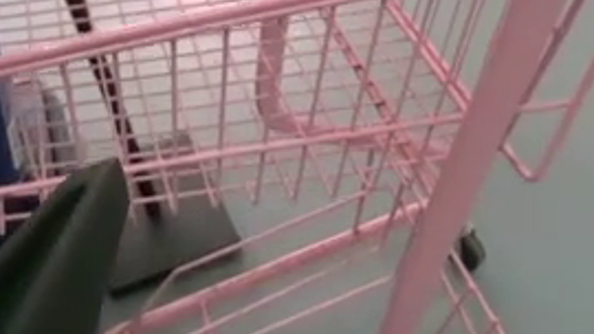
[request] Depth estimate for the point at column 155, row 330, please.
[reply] 105cm.
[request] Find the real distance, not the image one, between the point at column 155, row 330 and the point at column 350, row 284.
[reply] 30cm.
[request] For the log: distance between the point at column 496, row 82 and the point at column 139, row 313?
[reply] 75cm.
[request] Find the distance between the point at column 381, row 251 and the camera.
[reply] 116cm.
